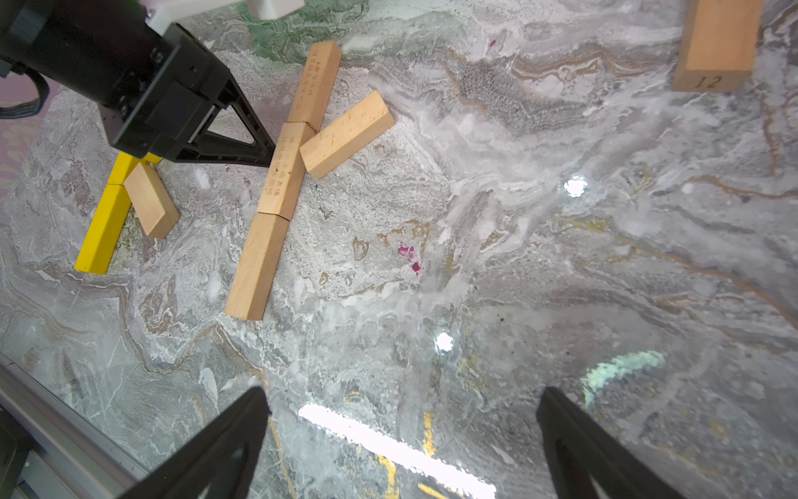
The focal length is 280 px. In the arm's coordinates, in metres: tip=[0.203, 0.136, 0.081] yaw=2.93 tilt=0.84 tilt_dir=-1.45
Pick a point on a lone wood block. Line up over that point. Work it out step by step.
Lone wood block: pixel (717, 42)
Going straight down, the gripper lands at: (443, 380)
Gap right in the image ≈ 0.150 m
Gap up in the image ≈ 0.153 m
Image right, in the arm's axes = (cos(yaw), sin(yaw)) = (cos(2.93), sin(2.93)) = (-0.978, 0.210)
Image up, in the arm's axes = (-sin(yaw), cos(yaw)) = (-0.210, -0.978)
Move = gap right × image right + gap up × image up = 0.150 × (-0.978, 0.210) + 0.153 × (-0.210, -0.978) = (-0.179, -0.118) m
New position = tip + move = (0.203, 0.136) + (-0.179, -0.118) = (0.024, 0.018) m
Distance to move = √((-0.179)² + (-0.118)²) = 0.214 m
Lined up to begin with (within 0.02 m)? 0.214 ≥ 0.02, so no
